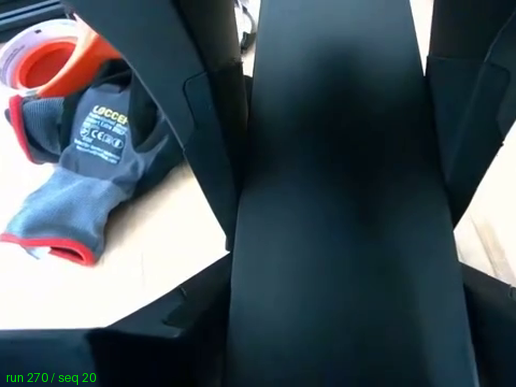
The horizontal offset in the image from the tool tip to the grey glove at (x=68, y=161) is 8.1 inches to the left.
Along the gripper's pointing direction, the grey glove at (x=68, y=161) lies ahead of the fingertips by 7.2 inches.
